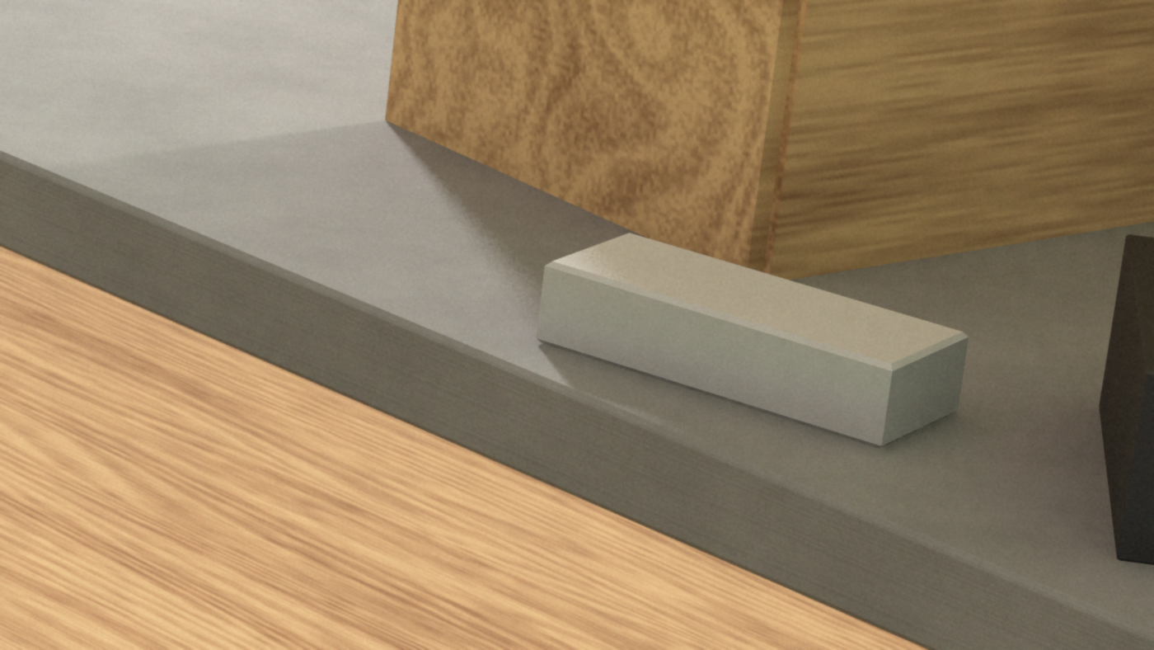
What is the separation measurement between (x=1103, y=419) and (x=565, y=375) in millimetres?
150

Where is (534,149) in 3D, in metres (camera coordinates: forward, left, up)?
(1.535, 0.013, 0.054)

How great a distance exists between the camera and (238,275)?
144.2 centimetres

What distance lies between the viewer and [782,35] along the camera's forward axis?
1.45 meters

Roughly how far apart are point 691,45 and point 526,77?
0.254 feet

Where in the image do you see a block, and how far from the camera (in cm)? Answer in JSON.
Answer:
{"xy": [752, 339], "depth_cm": 135.5}

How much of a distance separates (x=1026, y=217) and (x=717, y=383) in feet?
0.68

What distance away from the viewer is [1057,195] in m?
1.55

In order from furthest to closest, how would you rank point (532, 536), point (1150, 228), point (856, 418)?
point (532, 536), point (1150, 228), point (856, 418)

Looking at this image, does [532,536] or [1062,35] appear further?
[532,536]

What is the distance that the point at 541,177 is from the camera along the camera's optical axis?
1.53 metres

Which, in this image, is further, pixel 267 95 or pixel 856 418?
pixel 267 95

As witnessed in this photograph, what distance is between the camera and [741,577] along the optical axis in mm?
3505

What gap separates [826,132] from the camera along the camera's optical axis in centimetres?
146.7

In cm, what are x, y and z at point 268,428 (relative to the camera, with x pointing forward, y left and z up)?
(368.4, 22.9, -7.7)

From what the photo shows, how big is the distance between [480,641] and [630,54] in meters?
1.86

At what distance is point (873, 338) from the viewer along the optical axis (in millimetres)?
1354

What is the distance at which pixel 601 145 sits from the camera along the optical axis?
1.51 m
